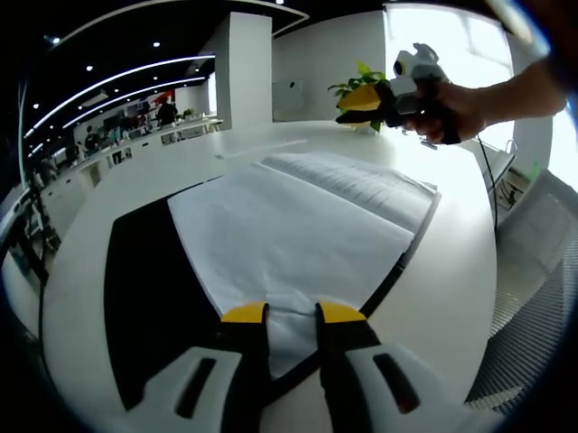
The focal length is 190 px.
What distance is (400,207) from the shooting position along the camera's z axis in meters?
0.21

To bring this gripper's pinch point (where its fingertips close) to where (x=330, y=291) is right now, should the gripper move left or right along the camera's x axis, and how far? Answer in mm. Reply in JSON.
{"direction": "right", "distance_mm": 25}

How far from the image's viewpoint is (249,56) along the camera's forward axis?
202.3cm

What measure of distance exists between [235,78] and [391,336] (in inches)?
118.56

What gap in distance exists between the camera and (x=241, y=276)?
0.15m

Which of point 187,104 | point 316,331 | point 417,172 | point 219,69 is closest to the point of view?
point 316,331

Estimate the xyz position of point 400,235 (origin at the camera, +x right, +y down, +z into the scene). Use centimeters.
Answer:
(11.1, 2.0, 17.2)

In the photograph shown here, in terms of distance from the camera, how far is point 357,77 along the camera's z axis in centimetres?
207.4

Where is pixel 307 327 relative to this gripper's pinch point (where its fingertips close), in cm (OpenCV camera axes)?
(0.7, 1.5, -0.6)

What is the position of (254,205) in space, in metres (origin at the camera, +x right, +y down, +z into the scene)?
(-0.047, -0.014, 0.234)

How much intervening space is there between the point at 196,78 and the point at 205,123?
4.88m

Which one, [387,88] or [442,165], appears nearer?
[387,88]

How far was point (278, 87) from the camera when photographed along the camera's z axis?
3.02 metres

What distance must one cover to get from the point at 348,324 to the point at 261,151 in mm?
474

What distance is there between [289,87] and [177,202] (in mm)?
3490

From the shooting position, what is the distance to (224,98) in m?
2.35

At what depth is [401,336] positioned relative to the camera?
0.10 meters

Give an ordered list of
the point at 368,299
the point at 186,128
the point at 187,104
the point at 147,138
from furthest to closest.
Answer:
the point at 187,104 → the point at 186,128 → the point at 147,138 → the point at 368,299

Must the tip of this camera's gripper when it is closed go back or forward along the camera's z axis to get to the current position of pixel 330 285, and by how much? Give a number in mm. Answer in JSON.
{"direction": "forward", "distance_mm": 21}

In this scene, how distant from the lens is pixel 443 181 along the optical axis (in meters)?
0.34

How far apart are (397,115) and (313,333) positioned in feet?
0.83

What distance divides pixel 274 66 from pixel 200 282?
4358 mm

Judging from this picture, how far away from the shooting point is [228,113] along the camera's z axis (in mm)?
2407

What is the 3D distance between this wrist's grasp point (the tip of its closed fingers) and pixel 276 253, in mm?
60

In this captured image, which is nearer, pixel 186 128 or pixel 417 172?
pixel 417 172

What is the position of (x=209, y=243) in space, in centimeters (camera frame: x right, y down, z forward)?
(-8.4, 2.8, 18.1)

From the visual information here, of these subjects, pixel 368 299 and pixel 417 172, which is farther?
pixel 417 172
